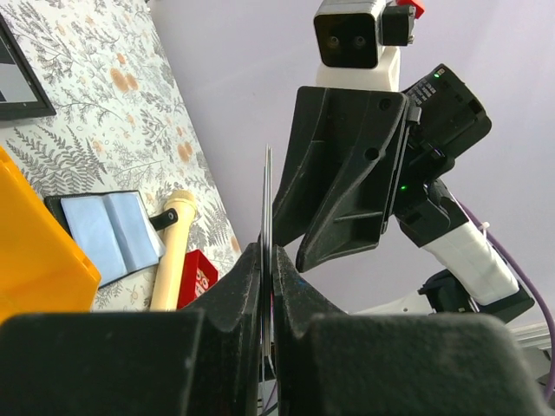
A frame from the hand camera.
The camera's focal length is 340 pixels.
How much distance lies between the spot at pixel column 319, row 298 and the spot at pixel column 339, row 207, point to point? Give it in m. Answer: 0.113 metres
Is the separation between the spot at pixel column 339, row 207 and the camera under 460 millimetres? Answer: yes
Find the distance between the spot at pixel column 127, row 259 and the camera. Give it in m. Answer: 0.399 metres
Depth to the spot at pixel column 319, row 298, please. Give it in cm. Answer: 8.7 centimetres
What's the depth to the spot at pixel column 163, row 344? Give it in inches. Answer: 1.3 inches
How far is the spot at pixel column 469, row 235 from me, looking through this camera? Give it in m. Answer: 0.365 metres
